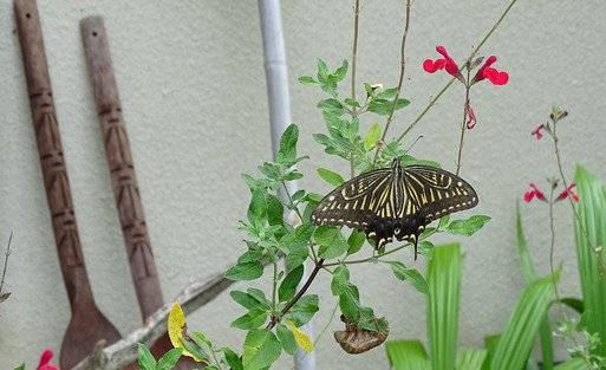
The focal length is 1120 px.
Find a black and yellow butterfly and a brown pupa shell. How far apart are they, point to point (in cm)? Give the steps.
Black and yellow butterfly: at (395, 202), depth ≈ 53.7 cm
Brown pupa shell: at (360, 337), depth ≈ 56.0 cm
Gap in the image plane ≈ 7.0 cm
Depth gap = 56.0 - 53.7 = 2.3 cm
Distance = sqrt(gap in the image plane^2 + depth gap^2) = sqrt(7.0^2 + 2.3^2) = 7.4 cm
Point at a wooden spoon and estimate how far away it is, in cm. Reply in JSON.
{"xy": [123, 179], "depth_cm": 104.9}
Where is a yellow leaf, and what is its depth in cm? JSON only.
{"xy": [178, 330], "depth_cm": 56.2}
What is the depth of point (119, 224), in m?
1.083
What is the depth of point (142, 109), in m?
1.087
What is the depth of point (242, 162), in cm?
113.1
